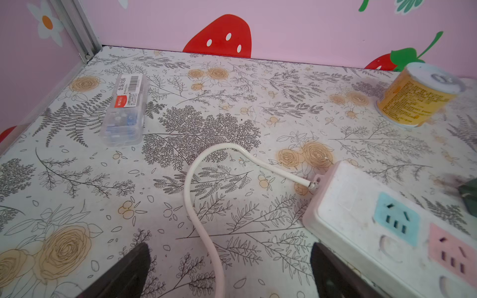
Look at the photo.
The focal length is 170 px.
For the next grasp on the power strip at <406, 249>, shift left or shift right?
Right.
Is the gripper more to the left than the orange can at <424, 87> is? Write 1 for yes and 0 for no.
1
Homework: given the wrist camera view, must the robot's hand move up or down to point directly at the orange can at <424, 87>?
Up.
